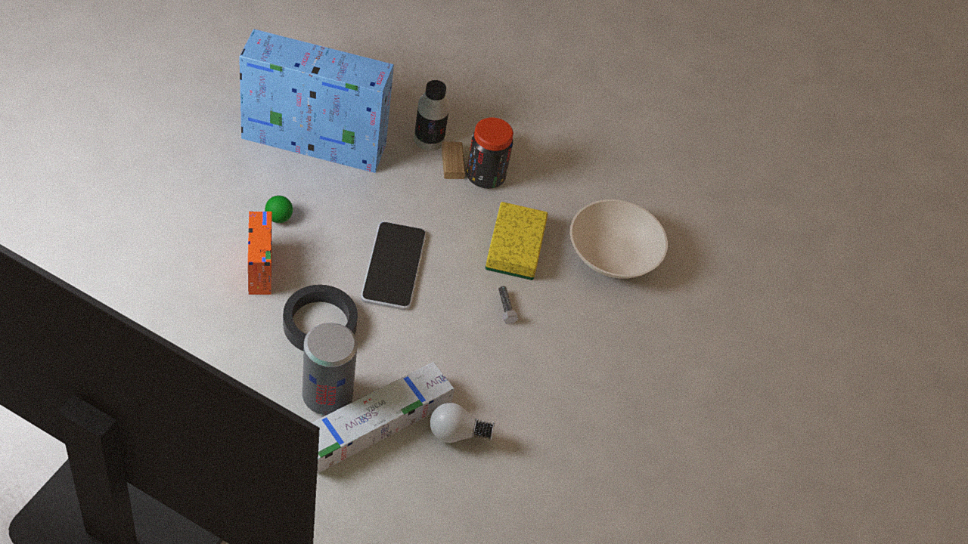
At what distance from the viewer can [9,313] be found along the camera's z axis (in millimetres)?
1333

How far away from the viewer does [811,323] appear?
192.8cm

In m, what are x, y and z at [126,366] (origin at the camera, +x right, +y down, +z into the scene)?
(-0.341, 0.091, 1.277)

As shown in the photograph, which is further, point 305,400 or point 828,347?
point 828,347

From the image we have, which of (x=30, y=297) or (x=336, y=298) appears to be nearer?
(x=30, y=297)

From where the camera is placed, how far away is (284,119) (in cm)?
195.4

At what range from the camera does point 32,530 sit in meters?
1.575

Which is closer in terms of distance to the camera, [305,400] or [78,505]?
[78,505]

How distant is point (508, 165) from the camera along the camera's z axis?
78.44 inches

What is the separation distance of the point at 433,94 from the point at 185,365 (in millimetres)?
848

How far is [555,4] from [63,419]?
1.227m

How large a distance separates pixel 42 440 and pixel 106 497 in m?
0.238

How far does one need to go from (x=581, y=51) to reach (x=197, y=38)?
2.053 ft

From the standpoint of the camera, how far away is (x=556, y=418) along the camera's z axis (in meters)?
1.774

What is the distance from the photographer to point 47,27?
82.69 inches

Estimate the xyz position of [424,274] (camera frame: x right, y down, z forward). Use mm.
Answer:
(-84, 4, 1894)

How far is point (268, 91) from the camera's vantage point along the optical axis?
75.42 inches
